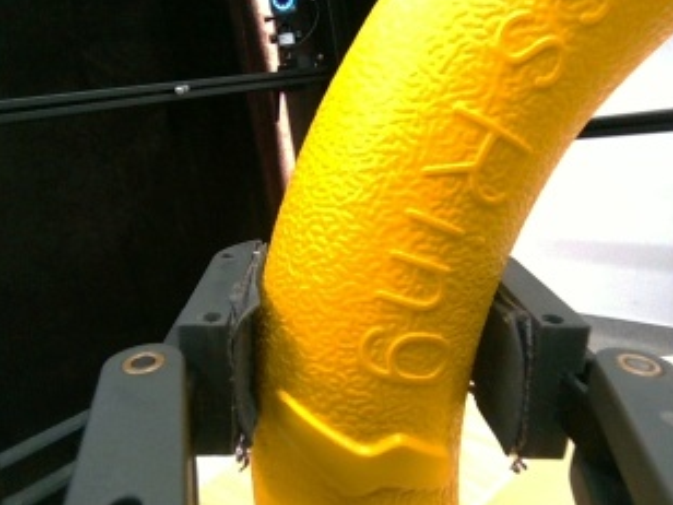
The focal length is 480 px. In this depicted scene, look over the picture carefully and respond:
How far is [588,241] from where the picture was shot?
62.60 inches

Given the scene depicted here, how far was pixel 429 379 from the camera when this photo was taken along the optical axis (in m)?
0.07

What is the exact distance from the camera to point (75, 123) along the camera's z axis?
3.128 ft

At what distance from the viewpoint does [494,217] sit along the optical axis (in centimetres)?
6.9

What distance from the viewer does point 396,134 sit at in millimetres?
65

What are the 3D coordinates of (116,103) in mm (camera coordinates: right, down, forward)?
(-435, -295, 923)

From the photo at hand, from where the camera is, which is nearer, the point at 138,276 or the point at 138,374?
the point at 138,374

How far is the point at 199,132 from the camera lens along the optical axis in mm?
1169

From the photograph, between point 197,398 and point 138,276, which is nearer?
point 197,398

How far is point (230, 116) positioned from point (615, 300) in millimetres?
1361

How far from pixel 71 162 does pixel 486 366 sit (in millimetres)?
1067

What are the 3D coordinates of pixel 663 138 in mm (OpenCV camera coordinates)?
(934, -325, 1382)

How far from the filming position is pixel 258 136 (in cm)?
133.1

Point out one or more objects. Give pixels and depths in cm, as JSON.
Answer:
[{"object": "tube", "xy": [405, 287], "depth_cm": 6.9}]

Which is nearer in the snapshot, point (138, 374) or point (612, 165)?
point (138, 374)

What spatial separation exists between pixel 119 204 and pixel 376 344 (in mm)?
1087

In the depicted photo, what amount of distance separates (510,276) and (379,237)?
31 mm

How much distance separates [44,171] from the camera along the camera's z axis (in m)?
0.93
